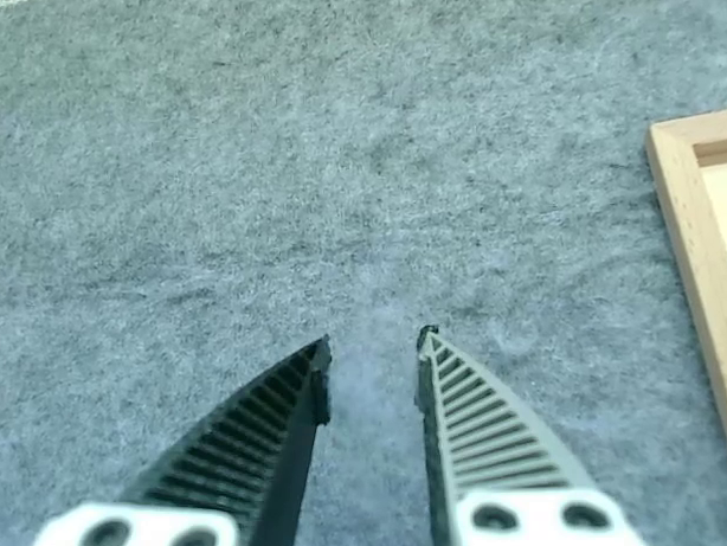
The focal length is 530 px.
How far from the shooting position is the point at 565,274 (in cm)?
15.6

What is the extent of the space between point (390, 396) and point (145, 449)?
0.081m

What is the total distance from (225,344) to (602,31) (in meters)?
0.162

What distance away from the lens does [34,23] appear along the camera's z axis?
0.258m

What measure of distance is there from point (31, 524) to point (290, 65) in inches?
7.22

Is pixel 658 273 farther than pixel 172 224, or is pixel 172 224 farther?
pixel 172 224

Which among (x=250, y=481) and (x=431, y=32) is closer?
(x=250, y=481)

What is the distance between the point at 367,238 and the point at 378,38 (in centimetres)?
8.2

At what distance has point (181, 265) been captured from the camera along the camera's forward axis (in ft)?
0.621

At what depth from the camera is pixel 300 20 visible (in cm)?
21.5

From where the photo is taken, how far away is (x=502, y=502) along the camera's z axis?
0.077 metres

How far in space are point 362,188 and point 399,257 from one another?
0.095 feet

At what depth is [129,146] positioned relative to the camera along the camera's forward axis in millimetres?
215

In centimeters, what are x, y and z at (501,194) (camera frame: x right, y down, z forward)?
(4.3, -2.5, 16.9)

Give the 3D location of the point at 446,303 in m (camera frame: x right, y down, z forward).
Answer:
(0.025, 0.009, 0.161)

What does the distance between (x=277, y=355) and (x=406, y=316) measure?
4.3 cm

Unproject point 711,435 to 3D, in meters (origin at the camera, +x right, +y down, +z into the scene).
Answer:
(0.086, 0.040, 0.134)

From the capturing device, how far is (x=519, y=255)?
6.33 inches

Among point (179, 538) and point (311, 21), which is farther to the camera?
point (311, 21)

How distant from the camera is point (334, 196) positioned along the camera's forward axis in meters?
0.183

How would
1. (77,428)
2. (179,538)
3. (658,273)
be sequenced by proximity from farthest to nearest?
(77,428) → (658,273) → (179,538)

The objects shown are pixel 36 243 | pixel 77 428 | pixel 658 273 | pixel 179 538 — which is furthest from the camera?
pixel 36 243

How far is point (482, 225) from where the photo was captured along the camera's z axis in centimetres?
16.7
